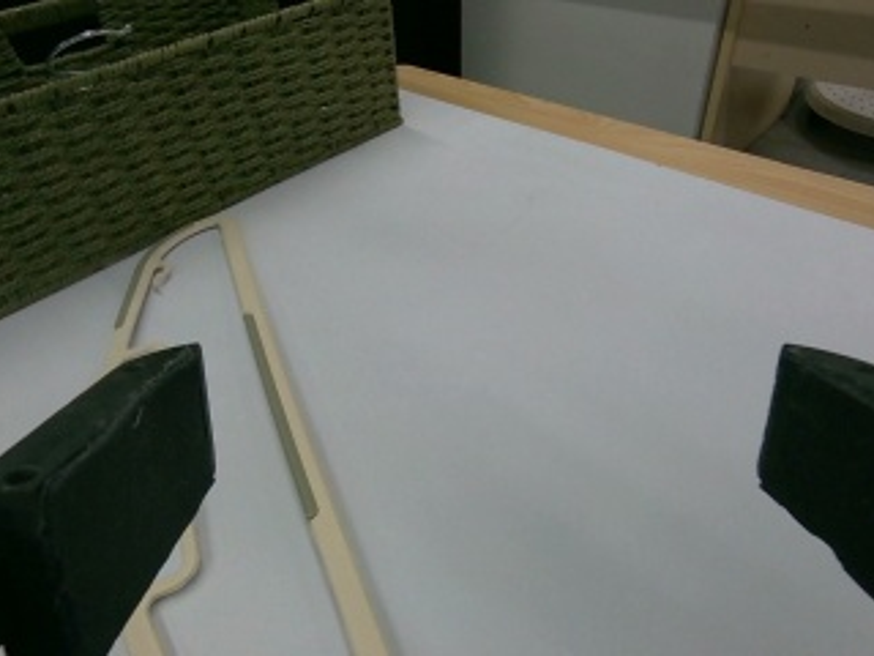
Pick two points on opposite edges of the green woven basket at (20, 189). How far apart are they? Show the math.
Physical size ≈ 11.4 cm
Edges: (110, 62), (163, 232)
Size in pixels = √((163 - 110)² + (232 - 62)²) = 178 px
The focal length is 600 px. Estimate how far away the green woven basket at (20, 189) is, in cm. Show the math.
Depth = focal length × physical size / size in pixels = 600 × 11.4 / 178 = 38.4 cm
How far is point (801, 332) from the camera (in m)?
0.308
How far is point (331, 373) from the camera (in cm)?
31.9
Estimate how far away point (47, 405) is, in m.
0.319
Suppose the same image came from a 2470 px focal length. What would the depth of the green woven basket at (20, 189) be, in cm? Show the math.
Depth = focal length × physical size / size in pixels = 2470 × 11.4 / 178 = 158.2 cm
